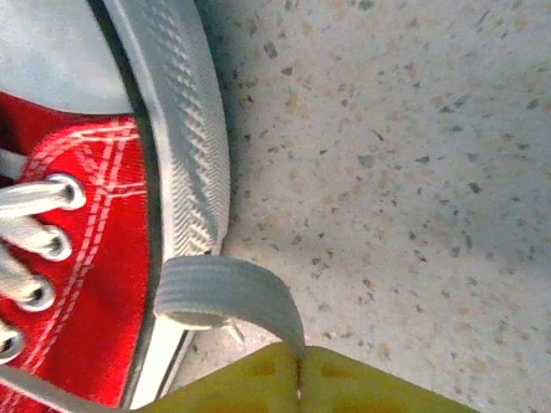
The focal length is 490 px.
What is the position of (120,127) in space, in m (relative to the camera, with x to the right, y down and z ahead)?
(-0.035, -0.018, 0.112)

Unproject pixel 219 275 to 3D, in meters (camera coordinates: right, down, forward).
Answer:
(-0.010, 0.013, 0.091)

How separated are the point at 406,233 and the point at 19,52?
10.3 centimetres

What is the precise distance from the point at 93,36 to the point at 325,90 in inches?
2.26

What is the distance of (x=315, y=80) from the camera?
129mm

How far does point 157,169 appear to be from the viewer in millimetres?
116

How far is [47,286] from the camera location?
0.428 ft

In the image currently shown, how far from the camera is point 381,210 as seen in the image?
0.416 ft

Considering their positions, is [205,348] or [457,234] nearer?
[457,234]

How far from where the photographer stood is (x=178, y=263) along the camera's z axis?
0.10m

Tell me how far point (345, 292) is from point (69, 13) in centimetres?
9.6

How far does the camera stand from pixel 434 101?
0.382ft

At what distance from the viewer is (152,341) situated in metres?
0.13

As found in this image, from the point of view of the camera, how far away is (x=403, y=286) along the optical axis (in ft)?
0.42

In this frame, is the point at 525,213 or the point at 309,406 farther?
the point at 525,213

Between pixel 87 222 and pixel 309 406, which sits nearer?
pixel 309 406

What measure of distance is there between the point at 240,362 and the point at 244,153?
2.83 inches
